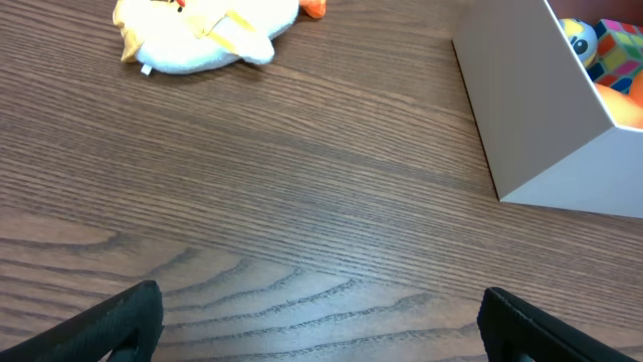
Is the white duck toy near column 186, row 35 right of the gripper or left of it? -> left
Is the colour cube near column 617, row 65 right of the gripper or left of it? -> right
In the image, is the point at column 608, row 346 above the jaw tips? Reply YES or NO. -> NO
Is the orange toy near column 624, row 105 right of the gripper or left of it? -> right
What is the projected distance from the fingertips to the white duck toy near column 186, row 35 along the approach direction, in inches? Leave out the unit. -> 6.4
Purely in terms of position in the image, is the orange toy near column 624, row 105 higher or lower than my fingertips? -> higher
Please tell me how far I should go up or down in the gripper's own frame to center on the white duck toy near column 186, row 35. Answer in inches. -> up 2.6
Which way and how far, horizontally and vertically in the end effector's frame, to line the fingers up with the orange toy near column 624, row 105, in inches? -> right 8.5, up 0.8
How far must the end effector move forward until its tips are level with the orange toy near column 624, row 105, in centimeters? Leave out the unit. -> 16.0
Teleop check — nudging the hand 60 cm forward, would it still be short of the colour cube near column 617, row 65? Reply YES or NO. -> NO
